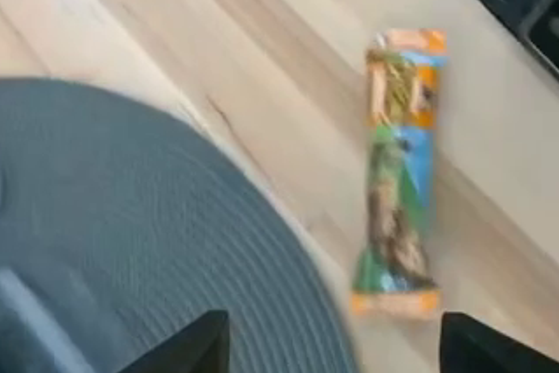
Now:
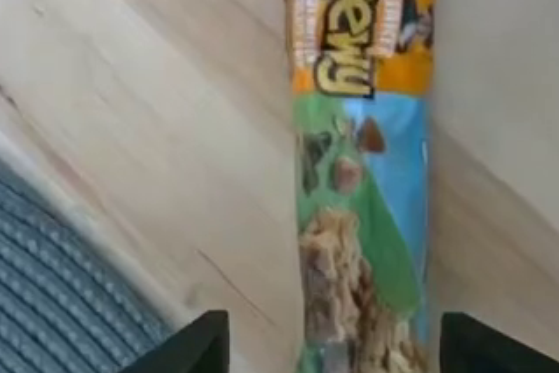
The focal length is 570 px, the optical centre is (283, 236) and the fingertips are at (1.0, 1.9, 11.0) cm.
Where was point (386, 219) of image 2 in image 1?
[410, 181]
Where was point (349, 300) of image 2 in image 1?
[391, 217]
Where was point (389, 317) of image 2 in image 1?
[409, 229]
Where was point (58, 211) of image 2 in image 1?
[245, 176]
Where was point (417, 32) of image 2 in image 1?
[428, 102]
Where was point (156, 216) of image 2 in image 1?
[293, 180]
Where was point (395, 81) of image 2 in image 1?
[416, 122]
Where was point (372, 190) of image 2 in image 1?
[404, 168]
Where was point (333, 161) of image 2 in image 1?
[387, 153]
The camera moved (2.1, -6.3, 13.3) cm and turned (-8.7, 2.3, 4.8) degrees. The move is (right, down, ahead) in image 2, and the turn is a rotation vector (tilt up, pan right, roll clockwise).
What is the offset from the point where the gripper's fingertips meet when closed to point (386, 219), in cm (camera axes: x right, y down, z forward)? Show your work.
Match in image 1: (410, 181)
Lens distortion: small
Without the rotation = (410, 181) rotated by (8.7, -2.3, -4.8) degrees = (381, 83)
Disparity in y = 83 - 219 = -136 px
Pixels from centre = 83 - 236 = -153 px
Depth = (focal length * move down - pixels from centre * move ahead) / disparity = (570 * (-6.3) - (-153) * 13.3) / (-136) = (-3591 - (-2034.9)) / (-136) = -1556.1 / (-136) = 11.4 cm
Right of the camera = (x - centre x) * depth / focal length = (386 - 283) * 11.4 / 570 = 2.1 cm
Down from the camera = (y - centre y) * depth / focal length = (219 - 236) * 11.4 / 570 = -0.3 cm
From the fingertips = (right, down, depth) - fingertips = (2.1, -0.3, 11.4) - (1.0, 1.9, 11.0) = (1.1, -2.2, 0.4) cm
Between the fingers? no
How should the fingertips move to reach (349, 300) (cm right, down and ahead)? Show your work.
Match in image 1: (391, 217)
Lens distortion: small
Without the rotation = (391, 217) rotated by (8.7, -2.3, -4.8) degrees = (364, 122)
Disparity in y = 122 - 300 = -178 px
Pixels from centre = 122 - 236 = -114 px
Depth = (focal length * move down - pixels from centre * move ahead) / disparity = (570 * (-6.3) - (-114) * 13.3) / (-178) = (-3591 - (-1516.2)) / (-178) = -2074.8 / (-178) = 11.7 cm
Right of the camera = (x - centre x) * depth / focal length = (349 - 283) * 11.7 / 570 = 1.4 cm
Down from the camera = (y - centre y) * depth / focal length = (300 - 236) * 11.7 / 570 = 1.3 cm
From the fingertips = (right, down, depth) - fingertips = (1.4, 1.3, 11.7) - (1.0, 1.9, 11.0) = (0.4, -0.6, 0.7) cm
Between the fingers? maybe
